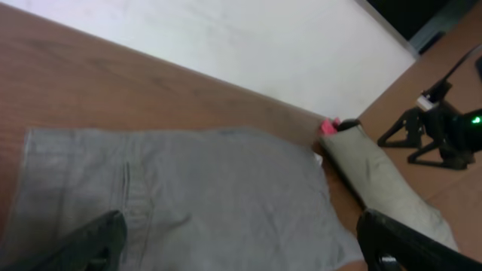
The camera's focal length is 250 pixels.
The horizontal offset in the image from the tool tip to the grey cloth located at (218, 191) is four centimetres to the left.
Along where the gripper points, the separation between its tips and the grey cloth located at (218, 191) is twenty-five centimetres.
